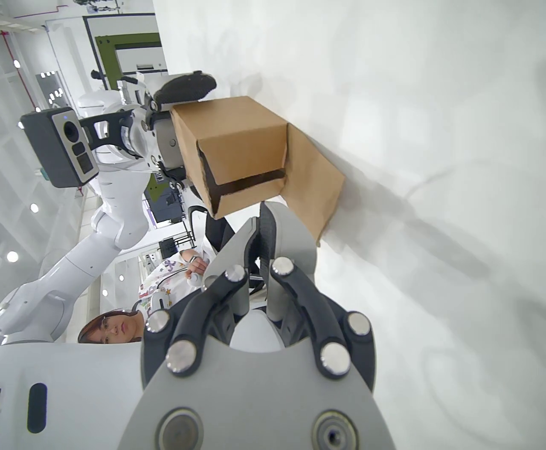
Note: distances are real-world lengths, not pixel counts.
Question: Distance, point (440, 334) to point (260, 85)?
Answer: about 23.5cm

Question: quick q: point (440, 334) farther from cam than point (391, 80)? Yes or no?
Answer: yes

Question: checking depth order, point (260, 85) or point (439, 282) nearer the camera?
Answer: point (439, 282)

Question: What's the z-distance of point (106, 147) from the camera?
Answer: about 27.9cm

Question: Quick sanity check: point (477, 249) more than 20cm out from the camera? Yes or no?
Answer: no

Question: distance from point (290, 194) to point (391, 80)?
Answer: about 12.5cm

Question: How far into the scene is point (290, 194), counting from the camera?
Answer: about 20.3cm

